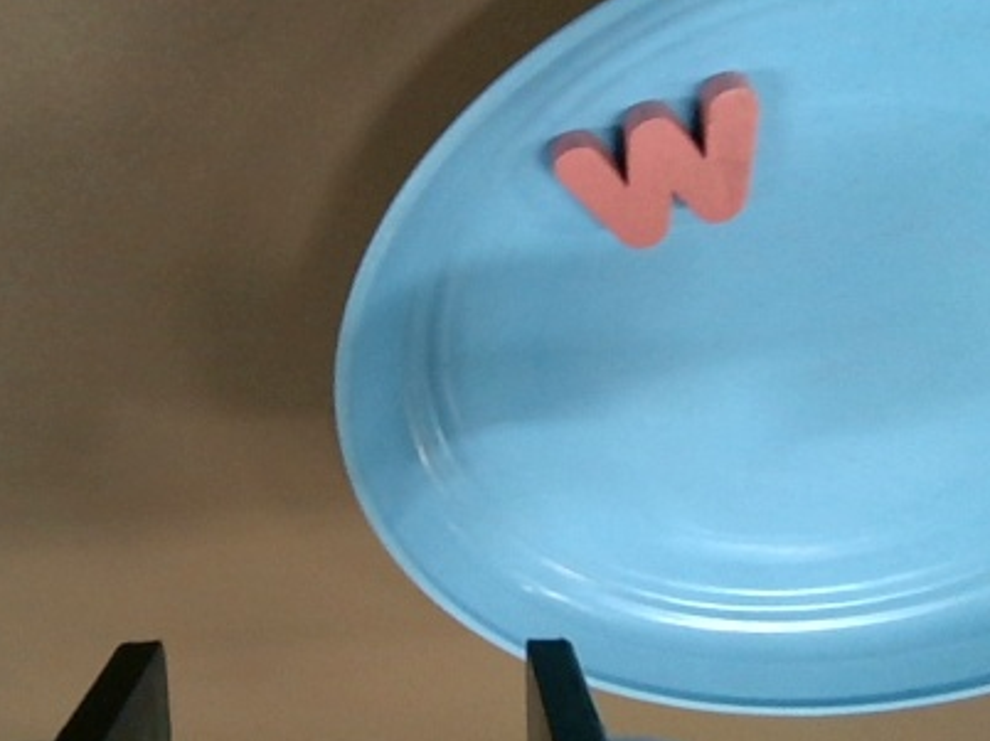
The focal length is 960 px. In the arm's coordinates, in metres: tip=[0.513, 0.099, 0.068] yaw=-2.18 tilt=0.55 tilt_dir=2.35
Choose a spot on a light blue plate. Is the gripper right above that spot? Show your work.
Light blue plate: pixel (850, 451)
Spot straight below the gripper: (380, 476)
Error right in the picture ≈ 0.103 m
Error up in the picture ≈ -0.005 m (as if seen from straight overhead; perspective puts the point's pixel above the landing spot)
Picture right, in the arm's axes = (cos(yaw), sin(yaw)) = (cos(-2.18), sin(-2.18)) = (-0.572, -0.820)
Picture up, in the arm's axes = (-sin(yaw), cos(yaw)) = (0.820, -0.572)
Move = error right × picture right + error up × picture up = 0.103 × (-0.572, -0.820) + (-0.005) × (0.820, -0.572) = (-0.063, -0.082) m
New position = tip + move = (0.513, 0.099) + (-0.063, -0.082) = (0.450, 0.017) m
Distance to move = √((-0.063)² + (-0.082)²) = 0.103 m
Lined up (within 0.02 m)? 0.103 ≥ 0.02, so no
